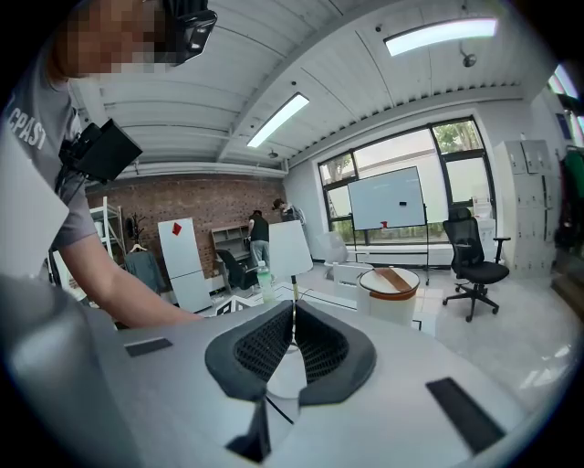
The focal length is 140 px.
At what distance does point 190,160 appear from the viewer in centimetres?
227.2

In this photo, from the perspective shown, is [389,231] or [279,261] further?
[389,231]

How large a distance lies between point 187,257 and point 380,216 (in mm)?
3110

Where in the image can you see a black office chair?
[474,261]

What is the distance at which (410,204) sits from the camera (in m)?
1.691

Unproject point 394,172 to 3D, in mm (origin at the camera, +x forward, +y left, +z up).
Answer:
(1754, -1585, 936)

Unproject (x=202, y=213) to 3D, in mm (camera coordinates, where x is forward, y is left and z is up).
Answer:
(2442, 1791, 382)

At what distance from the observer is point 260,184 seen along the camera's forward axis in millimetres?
3401

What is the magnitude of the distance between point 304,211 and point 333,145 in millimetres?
1742

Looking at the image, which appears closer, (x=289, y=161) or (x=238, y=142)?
(x=238, y=142)

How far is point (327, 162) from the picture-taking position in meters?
3.121

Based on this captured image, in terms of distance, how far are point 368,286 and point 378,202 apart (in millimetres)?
2261

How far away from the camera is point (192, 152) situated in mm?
2118

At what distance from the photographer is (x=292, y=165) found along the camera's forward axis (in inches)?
135.49

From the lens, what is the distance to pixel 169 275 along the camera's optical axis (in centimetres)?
155.8

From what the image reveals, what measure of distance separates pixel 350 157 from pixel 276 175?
1871mm

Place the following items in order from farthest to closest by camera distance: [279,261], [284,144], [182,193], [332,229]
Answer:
[332,229]
[284,144]
[182,193]
[279,261]

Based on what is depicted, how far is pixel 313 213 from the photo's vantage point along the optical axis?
3.427 m

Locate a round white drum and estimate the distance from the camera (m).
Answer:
(392,306), 0.216 m
